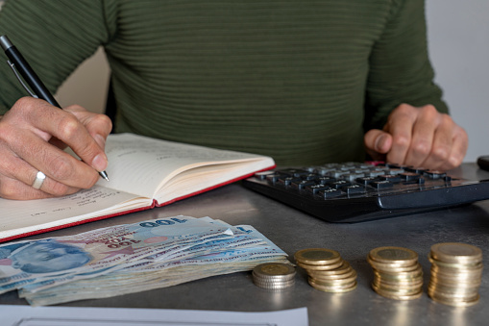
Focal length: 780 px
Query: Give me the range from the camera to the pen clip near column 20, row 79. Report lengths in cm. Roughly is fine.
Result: 60 centimetres.
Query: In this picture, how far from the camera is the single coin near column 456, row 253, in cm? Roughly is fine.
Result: It's about 39 centimetres away.
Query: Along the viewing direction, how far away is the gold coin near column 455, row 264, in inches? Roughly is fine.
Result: Close to 15 inches.
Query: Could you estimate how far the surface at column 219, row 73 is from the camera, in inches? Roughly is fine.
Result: I'd say 31 inches.
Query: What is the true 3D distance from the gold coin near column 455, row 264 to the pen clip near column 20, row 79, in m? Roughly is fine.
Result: 0.37 metres
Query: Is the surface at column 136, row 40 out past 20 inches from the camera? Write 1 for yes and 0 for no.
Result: 1
